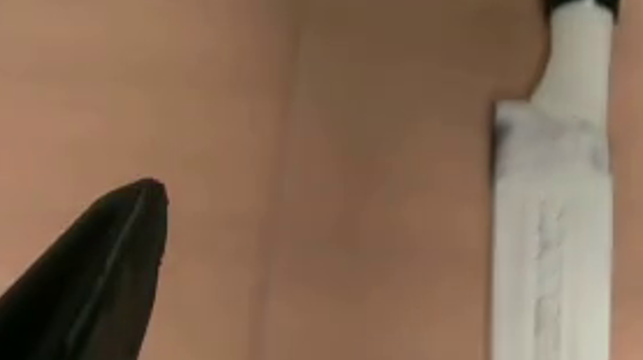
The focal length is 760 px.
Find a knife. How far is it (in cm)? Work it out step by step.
Pixel: (551, 161)
Opposite edges: (495, 188), (611, 192)
Size in pixels = sqrt((611 - 495)**2 + (192 - 188)**2) = 116 px
Physical size ~ 4.5 cm
Distance from the camera = focal length * physical size / size in pixels = 760 * 4.5 / 116 = 29.5 cm
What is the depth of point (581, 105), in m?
0.295
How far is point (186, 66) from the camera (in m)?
0.315
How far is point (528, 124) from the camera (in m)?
0.294
